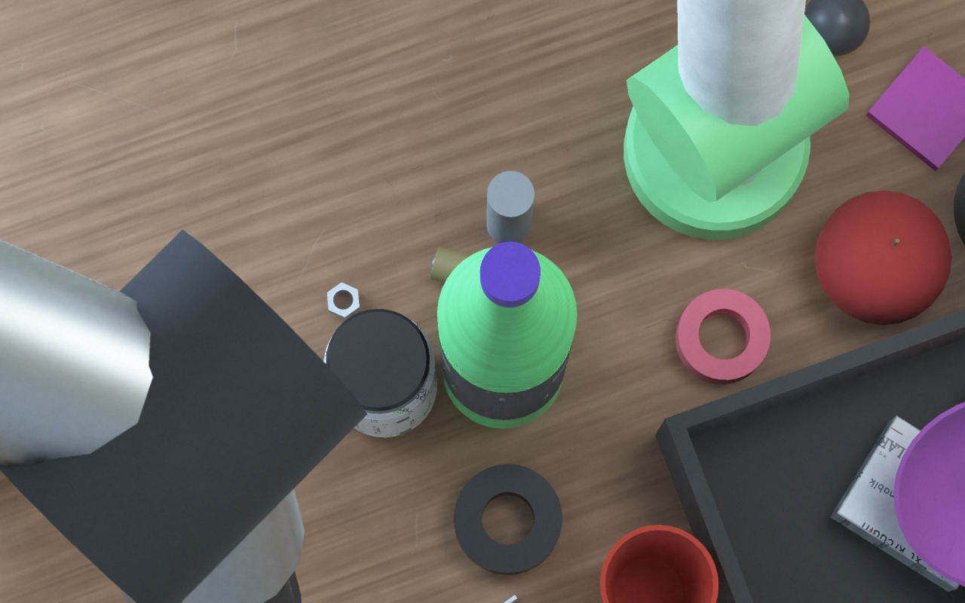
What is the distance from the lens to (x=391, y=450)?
1396 millimetres

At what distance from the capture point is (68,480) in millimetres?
776

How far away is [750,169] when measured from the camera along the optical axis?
4.206ft

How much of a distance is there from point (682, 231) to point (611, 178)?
58 mm

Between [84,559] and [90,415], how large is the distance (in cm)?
63.2

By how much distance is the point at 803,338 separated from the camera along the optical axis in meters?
1.410

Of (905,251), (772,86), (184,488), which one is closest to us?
(184,488)

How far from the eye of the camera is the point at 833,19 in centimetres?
140.5

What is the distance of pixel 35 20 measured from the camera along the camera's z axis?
144.7 cm

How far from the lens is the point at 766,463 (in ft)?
4.566

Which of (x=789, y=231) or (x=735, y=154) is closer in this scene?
(x=735, y=154)

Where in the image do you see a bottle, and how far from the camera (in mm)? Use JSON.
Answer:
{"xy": [505, 335], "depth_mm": 1177}

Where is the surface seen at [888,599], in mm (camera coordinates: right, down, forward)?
(248, 182, 1376)

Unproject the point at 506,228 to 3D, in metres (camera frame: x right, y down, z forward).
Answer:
(0.014, -0.045, 1.371)

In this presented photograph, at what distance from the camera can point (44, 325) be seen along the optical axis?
76.1 cm

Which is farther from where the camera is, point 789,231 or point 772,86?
point 789,231

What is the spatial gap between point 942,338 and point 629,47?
276mm

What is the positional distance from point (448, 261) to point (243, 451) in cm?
61.6
